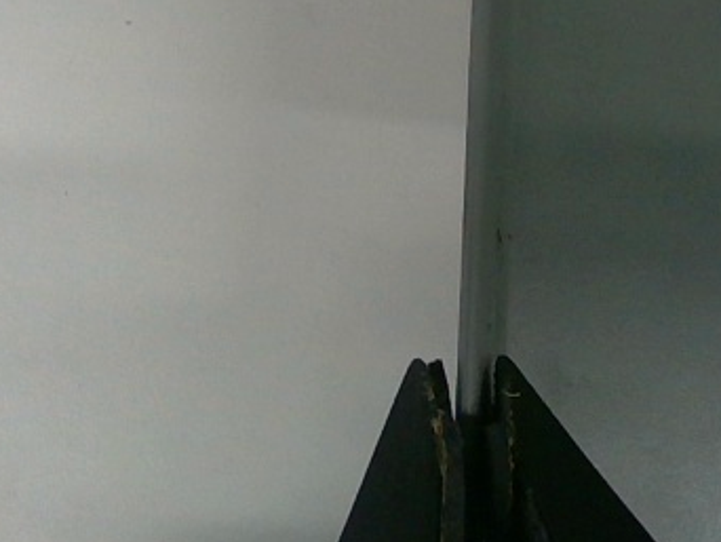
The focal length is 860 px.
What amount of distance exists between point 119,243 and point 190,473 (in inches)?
2.39

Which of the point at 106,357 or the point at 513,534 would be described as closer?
the point at 513,534

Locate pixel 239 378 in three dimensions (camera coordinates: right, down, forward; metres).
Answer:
(-0.030, 0.027, 0.218)

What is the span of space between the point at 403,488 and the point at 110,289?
157 millimetres

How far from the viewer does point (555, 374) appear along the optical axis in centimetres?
10.6

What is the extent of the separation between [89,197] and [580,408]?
156mm

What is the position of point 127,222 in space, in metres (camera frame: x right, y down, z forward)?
(-0.060, -0.013, 0.222)

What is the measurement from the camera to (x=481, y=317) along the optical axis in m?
0.109

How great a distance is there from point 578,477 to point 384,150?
16.1cm

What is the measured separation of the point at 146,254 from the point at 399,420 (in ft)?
0.486

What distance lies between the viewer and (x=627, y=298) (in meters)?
0.109

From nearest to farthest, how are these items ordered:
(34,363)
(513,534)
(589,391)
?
(513,534), (589,391), (34,363)

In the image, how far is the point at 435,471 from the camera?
8.0 centimetres

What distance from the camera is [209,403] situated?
0.709 feet

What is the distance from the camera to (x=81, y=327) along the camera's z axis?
217 millimetres

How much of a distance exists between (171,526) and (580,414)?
0.440ft

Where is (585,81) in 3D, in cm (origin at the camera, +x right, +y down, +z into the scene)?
(3.1, -2.6, 11.5)

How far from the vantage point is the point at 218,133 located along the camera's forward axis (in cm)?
22.8

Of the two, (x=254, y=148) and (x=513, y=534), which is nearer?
(x=513, y=534)

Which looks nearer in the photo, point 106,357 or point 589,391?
point 589,391

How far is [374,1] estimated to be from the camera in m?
0.238

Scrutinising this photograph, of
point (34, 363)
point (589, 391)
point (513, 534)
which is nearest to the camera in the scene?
point (513, 534)

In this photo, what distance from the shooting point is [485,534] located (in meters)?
0.092
